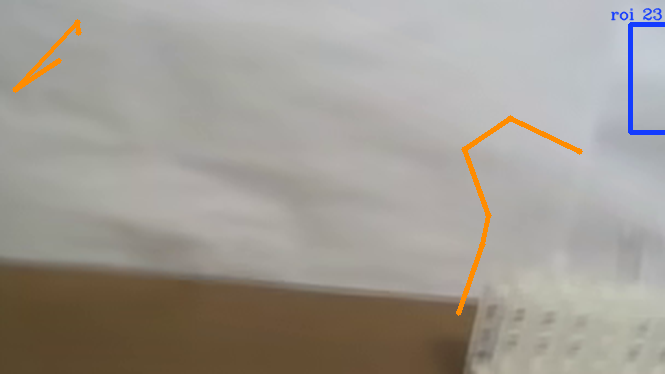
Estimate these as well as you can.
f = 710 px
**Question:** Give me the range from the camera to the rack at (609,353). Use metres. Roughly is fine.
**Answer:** approx. 0.48 meters

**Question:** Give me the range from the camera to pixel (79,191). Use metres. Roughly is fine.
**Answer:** approx. 0.62 meters

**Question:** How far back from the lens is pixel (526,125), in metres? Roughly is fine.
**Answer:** approx. 0.63 meters

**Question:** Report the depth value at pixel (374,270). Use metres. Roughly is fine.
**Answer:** approx. 0.66 meters

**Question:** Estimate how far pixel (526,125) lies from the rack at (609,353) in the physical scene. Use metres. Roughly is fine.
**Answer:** approx. 0.22 meters

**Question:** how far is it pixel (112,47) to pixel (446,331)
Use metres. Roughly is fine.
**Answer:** approx. 0.37 meters

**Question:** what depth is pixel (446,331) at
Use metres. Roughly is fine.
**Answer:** approx. 0.60 meters

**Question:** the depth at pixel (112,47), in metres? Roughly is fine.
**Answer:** approx. 0.59 meters

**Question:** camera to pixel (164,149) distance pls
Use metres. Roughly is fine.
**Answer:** approx. 0.61 meters

